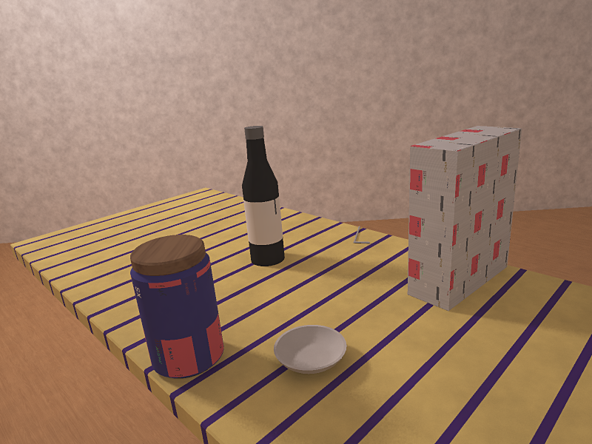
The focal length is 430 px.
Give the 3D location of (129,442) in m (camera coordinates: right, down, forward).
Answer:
(-0.554, 0.734, 1.423)

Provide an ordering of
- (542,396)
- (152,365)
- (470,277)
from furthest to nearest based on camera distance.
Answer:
(470,277), (152,365), (542,396)

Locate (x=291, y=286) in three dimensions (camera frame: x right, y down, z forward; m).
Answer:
(-0.007, 0.100, 0.660)

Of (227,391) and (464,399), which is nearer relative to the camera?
(464,399)

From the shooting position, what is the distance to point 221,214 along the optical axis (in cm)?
101.2

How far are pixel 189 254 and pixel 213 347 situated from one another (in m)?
0.118

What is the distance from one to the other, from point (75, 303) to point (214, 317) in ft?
0.996

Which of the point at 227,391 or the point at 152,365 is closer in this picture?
the point at 227,391

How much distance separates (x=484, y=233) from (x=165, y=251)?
0.417 m

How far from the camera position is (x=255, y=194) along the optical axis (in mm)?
689

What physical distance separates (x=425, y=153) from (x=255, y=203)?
0.938 ft

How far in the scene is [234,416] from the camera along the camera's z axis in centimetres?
42.4

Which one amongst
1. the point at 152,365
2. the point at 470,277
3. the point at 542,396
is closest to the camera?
the point at 542,396

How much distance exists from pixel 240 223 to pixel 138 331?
0.401m

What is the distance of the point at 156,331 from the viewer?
1.496 feet

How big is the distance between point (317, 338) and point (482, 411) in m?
0.192

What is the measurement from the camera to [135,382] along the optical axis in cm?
169.8

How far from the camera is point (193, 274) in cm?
44.5

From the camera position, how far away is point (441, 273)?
1.826 feet

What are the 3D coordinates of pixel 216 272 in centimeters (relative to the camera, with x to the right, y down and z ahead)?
(-13.4, 8.6, 72.4)

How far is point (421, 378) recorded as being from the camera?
1.487ft

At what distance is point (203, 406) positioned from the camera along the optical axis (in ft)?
1.440
